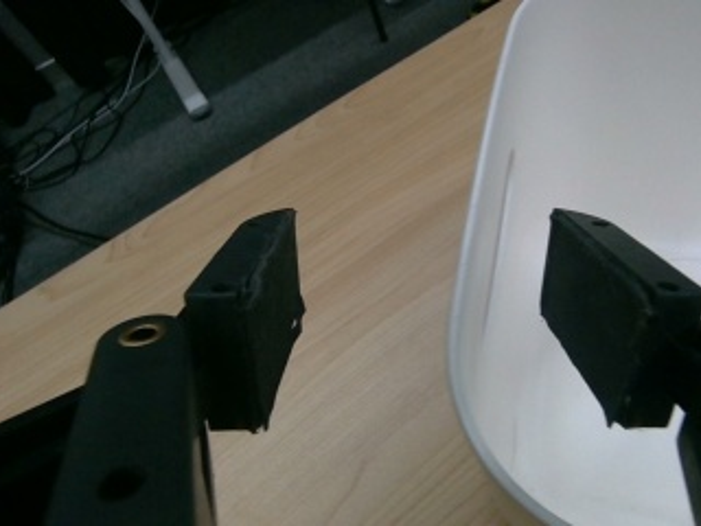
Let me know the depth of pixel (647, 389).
7.4 cm
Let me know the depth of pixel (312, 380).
26.0 cm
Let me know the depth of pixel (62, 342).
31.9 cm
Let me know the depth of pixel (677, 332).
7.0 cm
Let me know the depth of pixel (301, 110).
146.3 cm
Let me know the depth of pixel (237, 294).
7.7 cm
